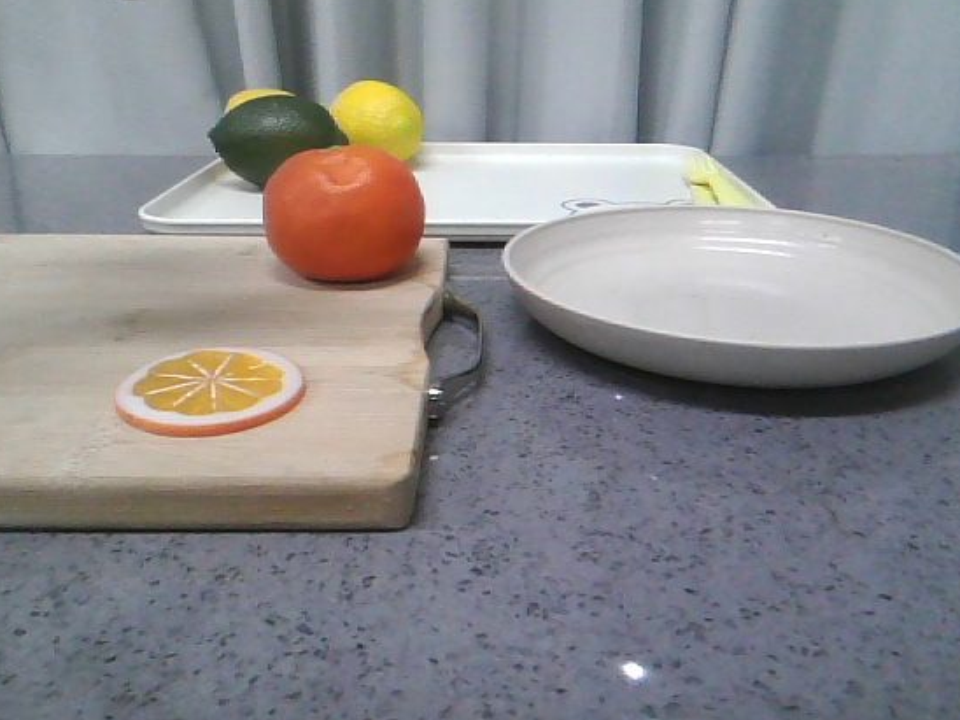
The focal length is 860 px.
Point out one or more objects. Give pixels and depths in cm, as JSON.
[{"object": "white round plate", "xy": [868, 296], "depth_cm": 39.6}, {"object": "grey curtain", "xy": [738, 58], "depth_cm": 73.4}]
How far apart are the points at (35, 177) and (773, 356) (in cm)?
71.3
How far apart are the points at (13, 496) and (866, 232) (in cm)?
37.8
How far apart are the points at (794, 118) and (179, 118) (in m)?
0.552
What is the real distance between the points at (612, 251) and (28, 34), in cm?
58.8
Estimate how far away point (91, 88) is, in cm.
74.3
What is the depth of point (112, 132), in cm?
75.0
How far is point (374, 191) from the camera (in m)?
0.357
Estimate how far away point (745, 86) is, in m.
0.742
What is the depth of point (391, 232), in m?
0.362
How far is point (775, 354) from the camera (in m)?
0.284
